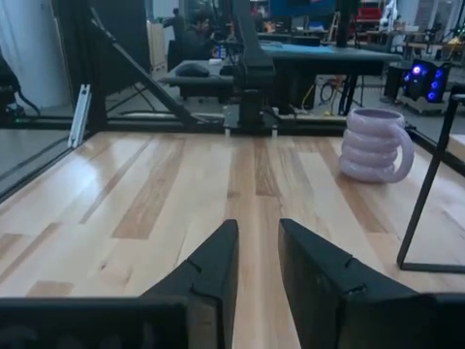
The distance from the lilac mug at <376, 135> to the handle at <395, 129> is 0.027 m.
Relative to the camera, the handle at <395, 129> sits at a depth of 0.453 m.
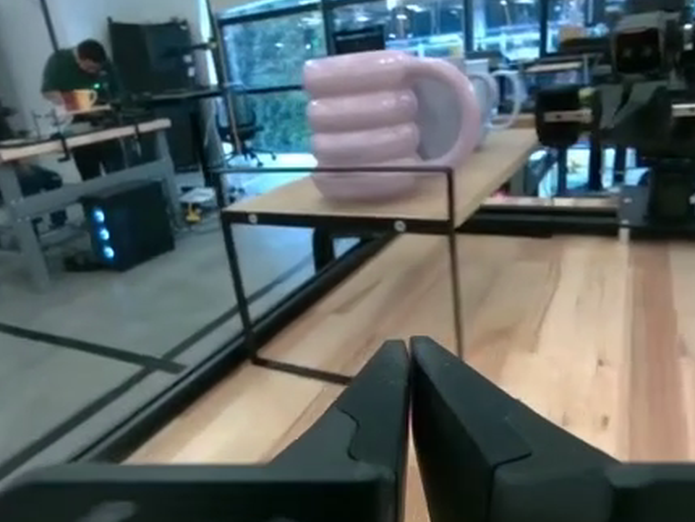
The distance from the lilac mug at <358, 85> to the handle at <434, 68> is 0.056 m.
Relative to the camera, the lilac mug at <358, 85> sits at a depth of 0.383 m.
